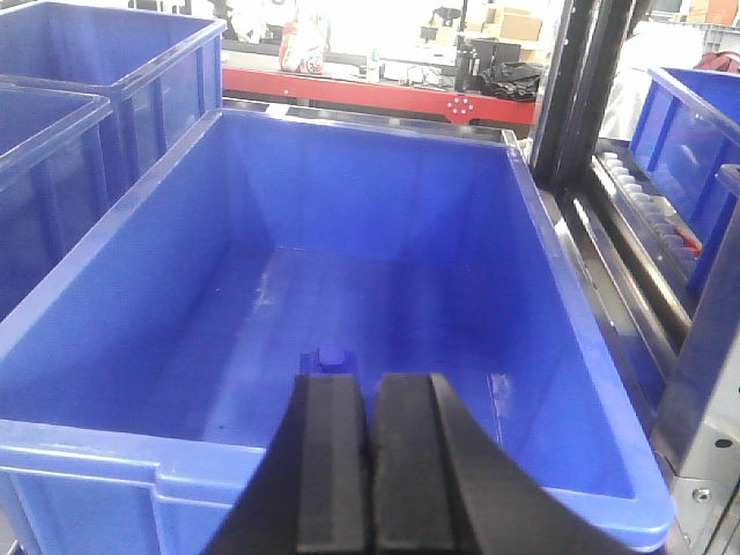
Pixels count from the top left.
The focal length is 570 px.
how far away is the spot at (180, 288) from the camera in this shot
In cm, please. Number only.
Answer: 55.4
how far away is the spot at (71, 273) from the camera in this shot
In cm, please. Number only.
Answer: 36.5
how far away is the spot at (44, 32) from the camera in this shot
In cm, please. Number only.
Answer: 102.4
how far away is the spot at (252, 417) from the camera in this shot
In cm, please. Number only.
Answer: 48.5
how far away is the spot at (155, 138) from the camera in this shot
In cm, please. Number only.
Answer: 78.1
how far away is the spot at (333, 454) from the camera in this shot
In cm, please. Number only.
Answer: 8.6
How much distance lies between the spot at (71, 273) and the spot at (252, 417), point to point in cm? Number only.
Answer: 19.6
What's the camera's distance to the spot at (644, 111) in cm? Number only.
Answer: 101.8
